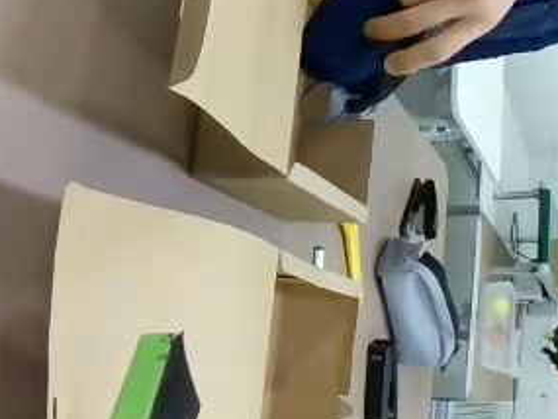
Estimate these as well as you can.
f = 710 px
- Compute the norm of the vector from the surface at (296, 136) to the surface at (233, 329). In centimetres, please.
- 30.7 cm
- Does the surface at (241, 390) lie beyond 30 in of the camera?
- no
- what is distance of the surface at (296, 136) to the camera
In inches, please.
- 28.4 in
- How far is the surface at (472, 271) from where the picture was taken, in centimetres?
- 215.6 cm
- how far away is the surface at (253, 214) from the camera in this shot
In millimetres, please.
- 647 mm
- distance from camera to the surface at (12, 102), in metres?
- 0.394 m
